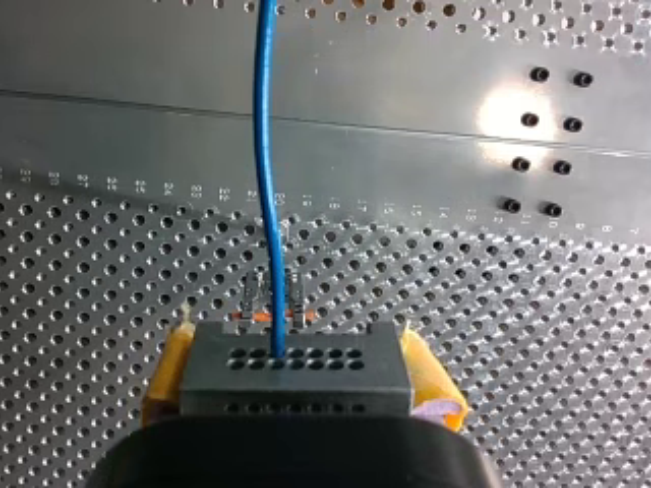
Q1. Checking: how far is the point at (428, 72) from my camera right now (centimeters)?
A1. approx. 42.3 cm

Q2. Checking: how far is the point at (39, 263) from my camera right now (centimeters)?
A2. approx. 43.9 cm

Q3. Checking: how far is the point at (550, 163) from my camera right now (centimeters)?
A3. approx. 44.7 cm

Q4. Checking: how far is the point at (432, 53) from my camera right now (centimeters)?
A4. approx. 42.0 cm

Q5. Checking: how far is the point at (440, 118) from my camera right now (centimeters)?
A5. approx. 43.2 cm

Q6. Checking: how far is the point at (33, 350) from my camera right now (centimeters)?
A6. approx. 45.7 cm

